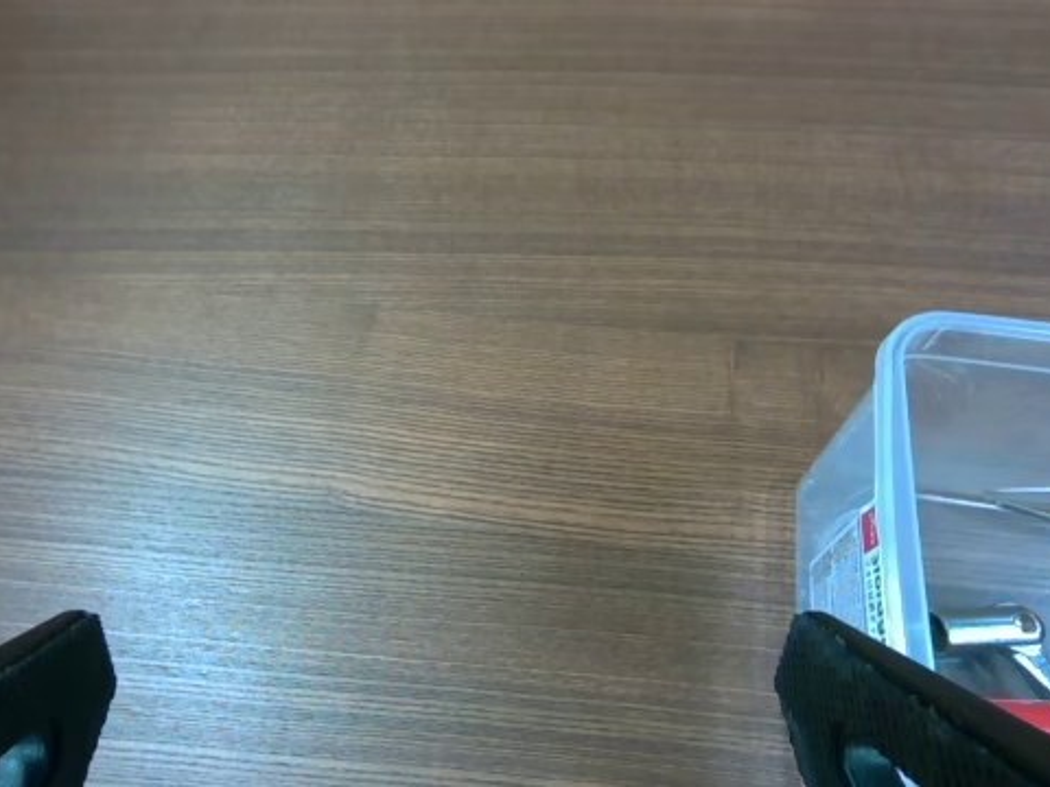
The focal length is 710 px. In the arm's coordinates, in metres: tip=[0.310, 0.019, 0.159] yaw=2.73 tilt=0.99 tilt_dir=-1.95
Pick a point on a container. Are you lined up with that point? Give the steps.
Container: at (1002, 407)
Where the gripper would land if it went straight down: (476, 746)
Offset right in the picture ~ 0.170 m
Offset up in the picture ~ 0.091 m
Picture right, in the arm's axes = (cos(yaw), sin(yaw)) = (cos(2.73), sin(2.73)) = (-0.916, 0.400)
Picture up, in the arm's axes = (-sin(yaw), cos(yaw)) = (-0.400, -0.916)
Move = offset right * picture right + offset up * picture up = 0.170 * (-0.916, 0.400) + 0.091 * (-0.400, -0.916) = (-0.192, -0.015) m
New position = tip + move = (0.310, 0.019) + (-0.192, -0.015) = (0.118, 0.004) m
Distance to move = sqrt((-0.192)**2 + (-0.015)**2) = 0.193 m
Lined up (within 0.02 m)? 0.193 >= 0.02, so no
